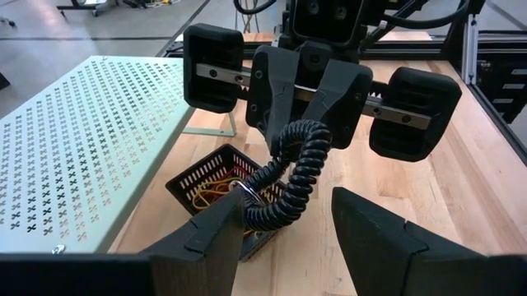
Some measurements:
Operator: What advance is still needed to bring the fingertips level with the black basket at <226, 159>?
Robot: About 30.0 cm, forward only.
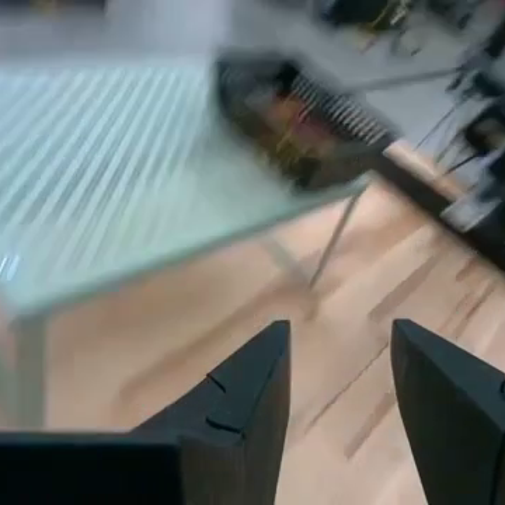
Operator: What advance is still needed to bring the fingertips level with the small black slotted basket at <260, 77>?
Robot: About 37.1 cm, forward only.
